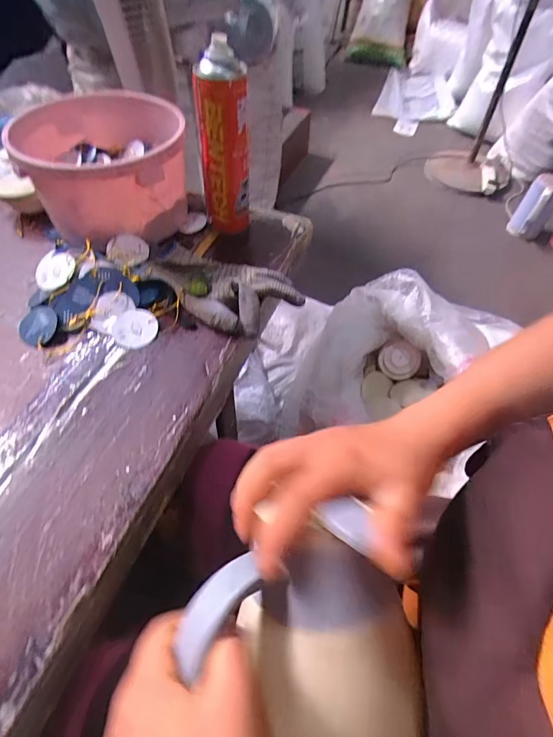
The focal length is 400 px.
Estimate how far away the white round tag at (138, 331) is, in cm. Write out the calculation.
Endpoints: (111, 329), (158, 329)
Real size ~ 5.7 cm
Size in the image = 158 - 111 = 47 px
Distance = focal length * real size / size in the image = 400 * 5.7 / 47 = 48.5 cm
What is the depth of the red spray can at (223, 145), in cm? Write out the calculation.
Endpoints: (218, 32), (223, 233)
Real size ~ 26.8 cm
Size in the image = sqrt((223 - 218)**2 + (233 - 32)**2) = 201 px
Distance = focal length * real size / size in the image = 400 * 26.8 / 201 = 53.3 cm
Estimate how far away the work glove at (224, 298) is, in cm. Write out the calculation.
Endpoints: (147, 263), (303, 304)
Real size ~ 21.2 cm
Size in the image = sqrt((303 - 147)**2 + (304 - 263)**2) = 161 px
Distance = focal length * real size / size in the image = 400 * 21.2 / 161 = 52.7 cm
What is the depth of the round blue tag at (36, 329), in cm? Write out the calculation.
Endpoints: (38, 306), (38, 348)
Real size ~ 5.0 cm
Size in the image = 348 - 306 = 42 px
Distance = focal length * real size / size in the image = 400 * 5.0 / 42 = 47.6 cm
